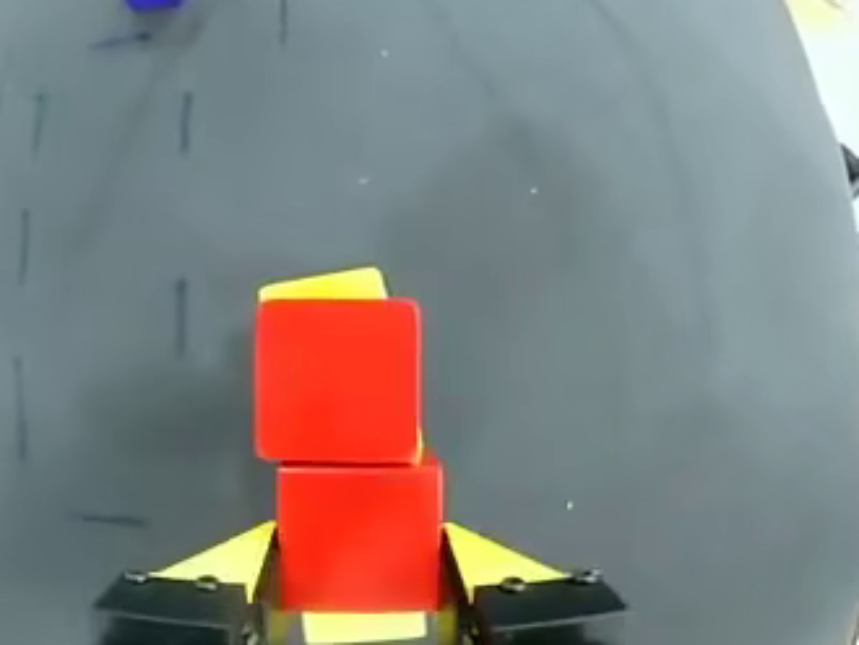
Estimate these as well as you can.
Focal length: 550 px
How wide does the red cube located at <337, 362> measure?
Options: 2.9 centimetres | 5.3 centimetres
2.9 centimetres
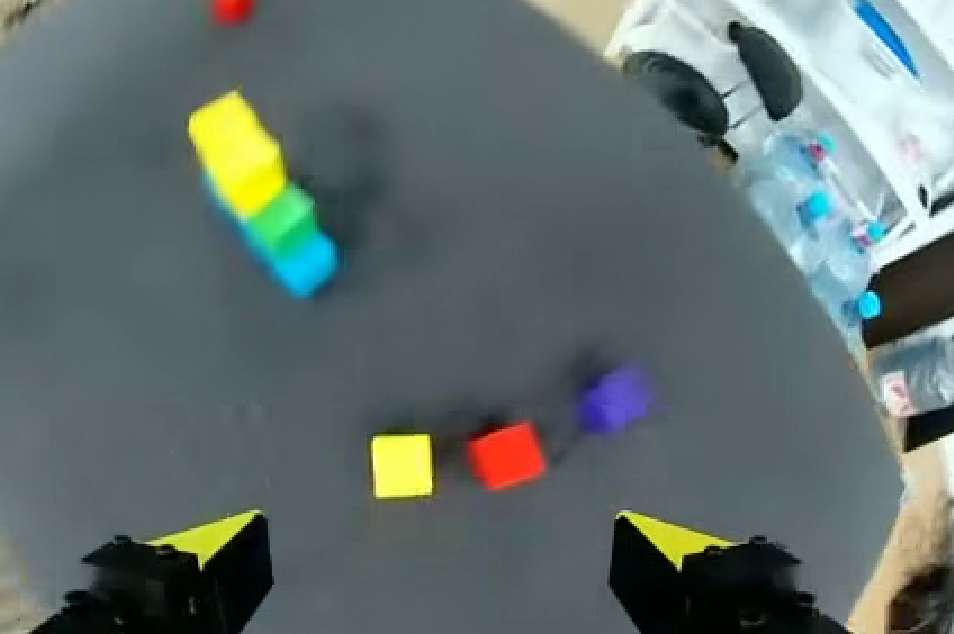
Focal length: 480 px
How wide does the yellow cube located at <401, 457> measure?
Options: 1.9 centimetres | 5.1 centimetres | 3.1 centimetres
3.1 centimetres
